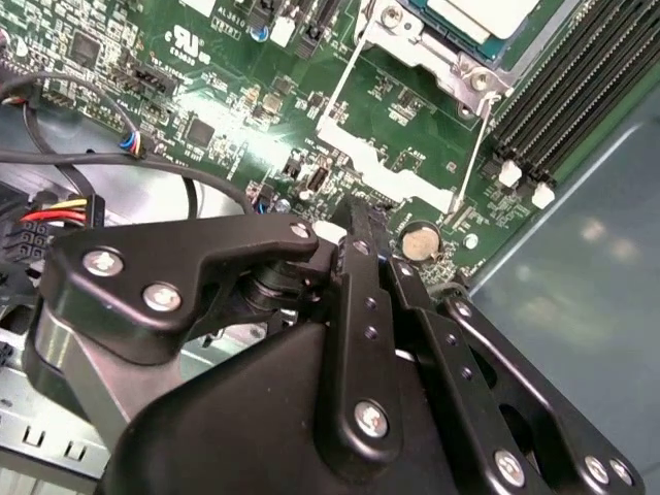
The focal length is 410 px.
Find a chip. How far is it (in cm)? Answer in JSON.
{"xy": [86, 51], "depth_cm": 17.7}
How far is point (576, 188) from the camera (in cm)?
19.3
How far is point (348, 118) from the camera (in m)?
0.189
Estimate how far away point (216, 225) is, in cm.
9.6
